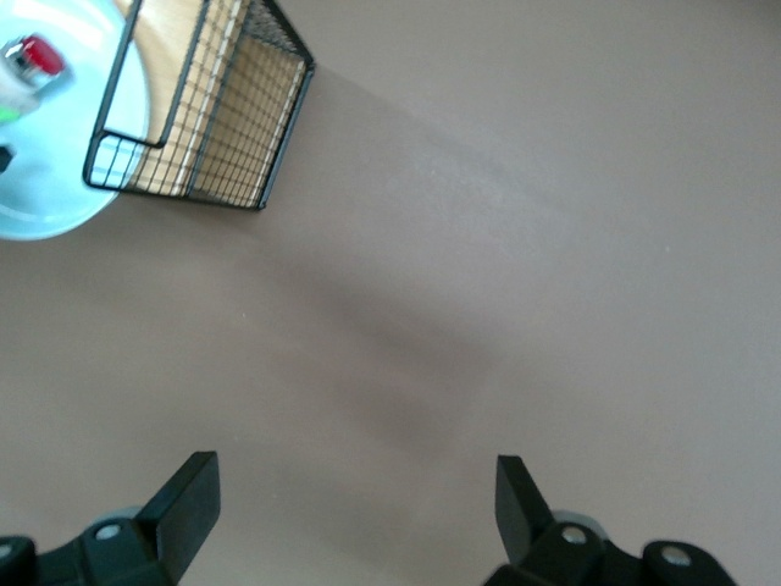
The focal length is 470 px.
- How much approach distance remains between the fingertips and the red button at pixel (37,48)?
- 7.0 in
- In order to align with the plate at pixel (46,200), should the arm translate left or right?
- left
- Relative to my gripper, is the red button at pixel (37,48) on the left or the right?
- left
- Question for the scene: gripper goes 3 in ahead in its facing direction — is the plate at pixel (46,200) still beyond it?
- yes
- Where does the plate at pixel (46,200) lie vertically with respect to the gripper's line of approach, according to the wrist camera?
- 4.2 in up
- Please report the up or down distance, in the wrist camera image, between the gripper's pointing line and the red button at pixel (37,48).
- 8.1 in up
